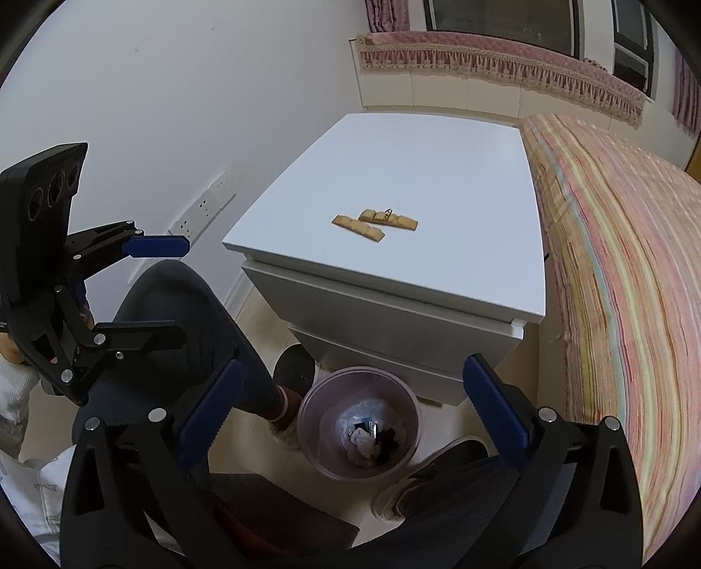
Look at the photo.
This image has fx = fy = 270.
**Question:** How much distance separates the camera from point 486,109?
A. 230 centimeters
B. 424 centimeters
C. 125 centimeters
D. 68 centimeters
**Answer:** C.

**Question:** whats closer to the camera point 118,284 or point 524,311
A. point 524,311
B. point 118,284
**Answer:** A.

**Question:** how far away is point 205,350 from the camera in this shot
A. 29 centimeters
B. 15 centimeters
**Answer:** A.

